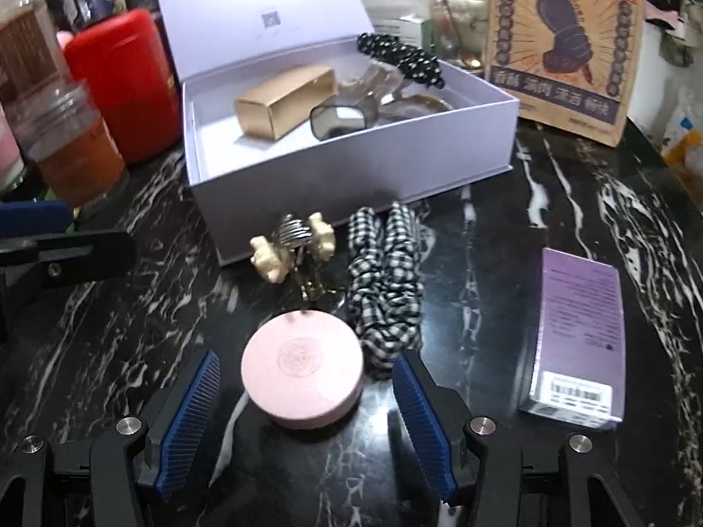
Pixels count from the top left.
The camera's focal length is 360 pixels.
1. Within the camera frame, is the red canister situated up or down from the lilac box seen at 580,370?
Up.
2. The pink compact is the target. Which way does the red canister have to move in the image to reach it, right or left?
Right.
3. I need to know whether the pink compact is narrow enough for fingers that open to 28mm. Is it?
No.
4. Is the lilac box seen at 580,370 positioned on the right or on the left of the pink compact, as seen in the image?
Right.
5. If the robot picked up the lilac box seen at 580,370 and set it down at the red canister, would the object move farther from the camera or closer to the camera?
Farther.
